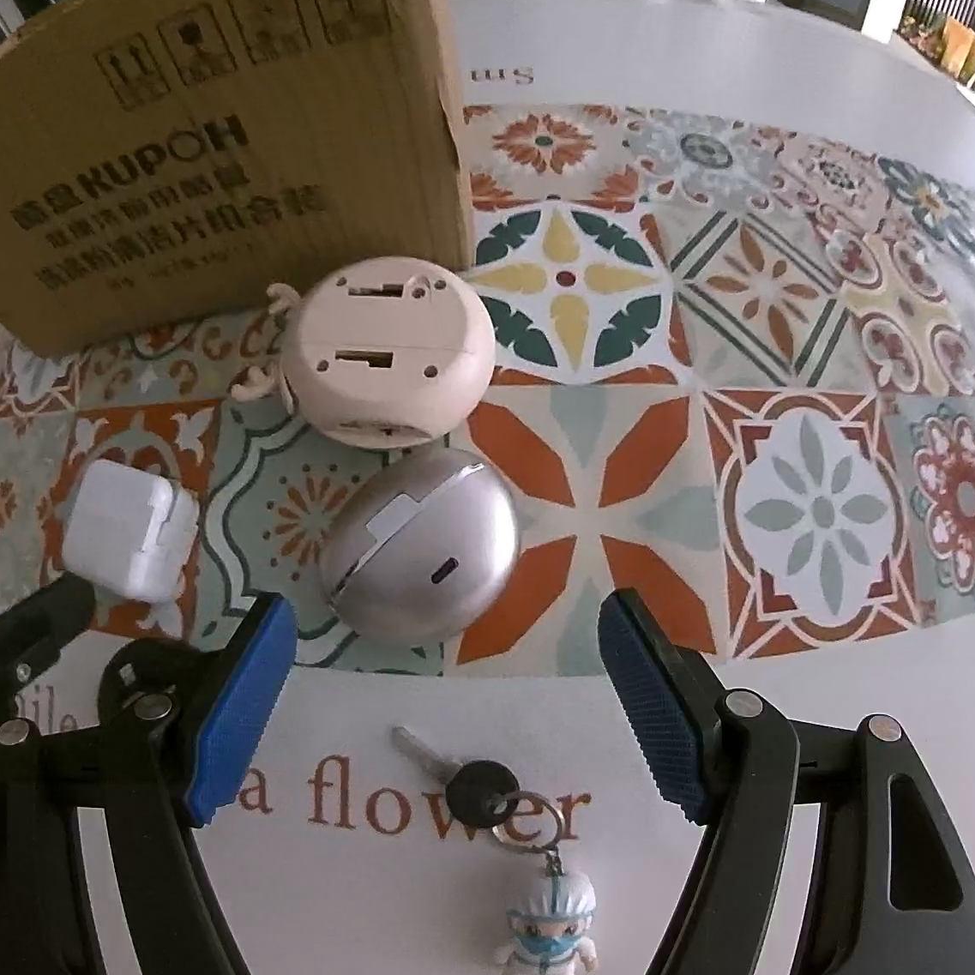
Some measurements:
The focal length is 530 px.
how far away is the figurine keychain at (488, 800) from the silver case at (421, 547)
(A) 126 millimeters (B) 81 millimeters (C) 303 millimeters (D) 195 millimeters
(B) 81 millimeters

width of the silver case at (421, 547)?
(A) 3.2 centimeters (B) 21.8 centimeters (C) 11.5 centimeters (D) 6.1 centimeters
(D) 6.1 centimeters

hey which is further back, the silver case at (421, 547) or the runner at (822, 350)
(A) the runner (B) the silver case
(A) the runner

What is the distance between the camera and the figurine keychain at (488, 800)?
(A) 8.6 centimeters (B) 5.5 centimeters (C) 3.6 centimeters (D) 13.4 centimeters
(D) 13.4 centimeters

